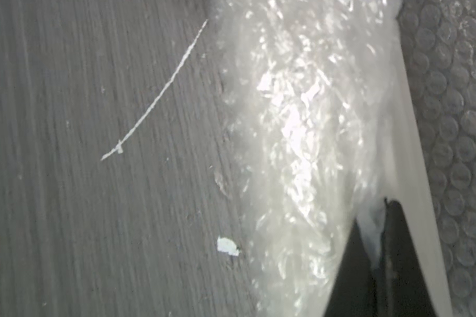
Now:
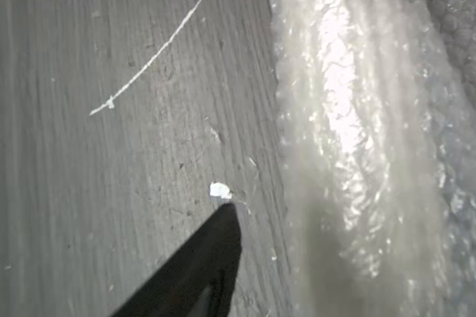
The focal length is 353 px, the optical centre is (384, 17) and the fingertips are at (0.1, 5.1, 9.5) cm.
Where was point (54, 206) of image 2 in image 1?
[77, 250]
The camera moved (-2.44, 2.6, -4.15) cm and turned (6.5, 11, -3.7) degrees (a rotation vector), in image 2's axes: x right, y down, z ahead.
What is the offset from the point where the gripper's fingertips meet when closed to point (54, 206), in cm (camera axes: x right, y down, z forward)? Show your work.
In image 1: (77, 250)
Lens distortion: small
Without the rotation = (77, 250) rotated by (-6.5, -11, 3.7) degrees = (-135, 351)
Parallax in x = -135 - 54 = -189 px
Pixels from centre = -135 - 384 = -519 px
Depth = (focal length * move right - pixels from centre * move ahead) / parallax = (353 * (-2.44) - (-519) * (-4.15)) / (-189) = (-861.32 - 2153.85) / (-189) = -3015.17 / (-189) = 16.0 cm
Right of the camera: about -15.0 cm
Down from the camera: about 8.1 cm
Offset = (right, down, depth) - fingertips = (-15.0, 8.1, 16.0) - (0.1, 5.1, 9.5) = (-15.1, 3.0, 6.5) cm
Would the fingertips close on that exact spot? no
